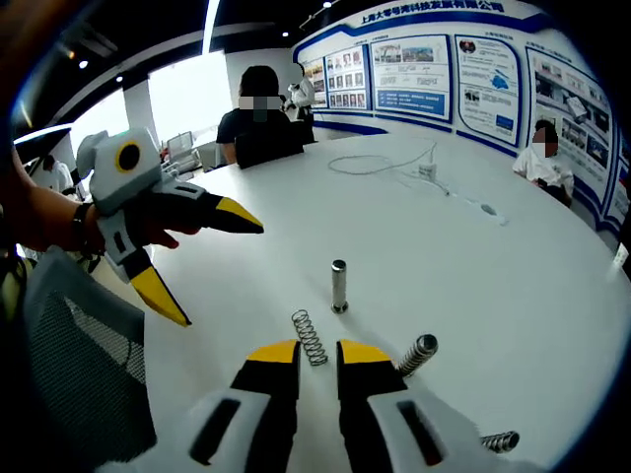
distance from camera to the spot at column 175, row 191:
15.3 centimeters
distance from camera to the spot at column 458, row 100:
134.0 centimeters
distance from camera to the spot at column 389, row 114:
225.0 centimeters
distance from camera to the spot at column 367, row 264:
23.3 centimeters
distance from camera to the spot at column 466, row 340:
14.1 centimeters
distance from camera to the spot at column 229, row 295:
21.1 centimeters
